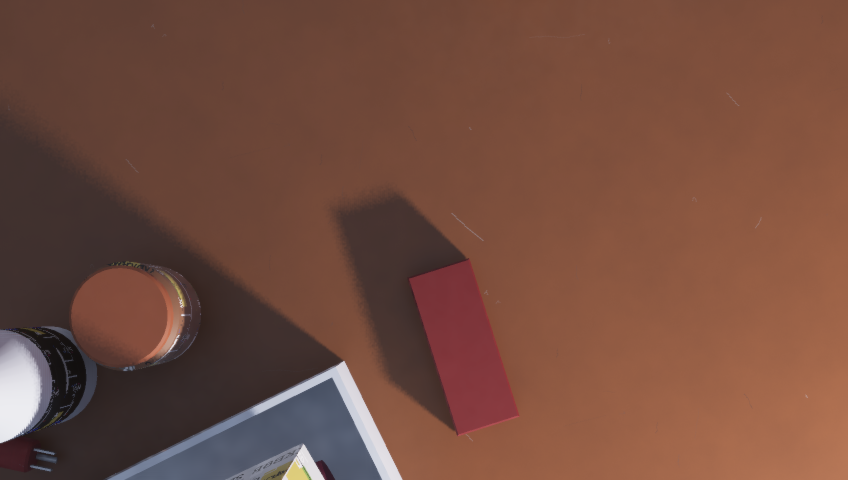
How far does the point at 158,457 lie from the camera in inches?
43.66

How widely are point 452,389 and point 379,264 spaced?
0.115 metres

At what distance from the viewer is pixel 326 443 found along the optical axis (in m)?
1.226

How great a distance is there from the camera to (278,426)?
1.226m

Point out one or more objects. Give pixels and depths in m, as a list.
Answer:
- block [463,347]: 1.201 m

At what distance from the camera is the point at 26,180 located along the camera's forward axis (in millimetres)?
1237

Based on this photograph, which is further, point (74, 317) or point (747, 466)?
point (747, 466)

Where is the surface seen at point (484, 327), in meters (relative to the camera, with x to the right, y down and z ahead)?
(0.046, 0.066, 1.201)

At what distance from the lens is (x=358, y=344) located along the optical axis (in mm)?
1232

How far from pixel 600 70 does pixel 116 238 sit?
0.399m

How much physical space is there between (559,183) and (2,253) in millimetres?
436

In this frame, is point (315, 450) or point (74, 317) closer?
point (74, 317)

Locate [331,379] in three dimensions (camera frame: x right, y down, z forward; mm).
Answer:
(-71, 108, 1228)

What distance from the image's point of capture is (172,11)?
1242mm

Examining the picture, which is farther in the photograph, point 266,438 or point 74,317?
point 266,438

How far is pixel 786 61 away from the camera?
1.241 meters

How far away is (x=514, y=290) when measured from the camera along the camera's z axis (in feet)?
4.048
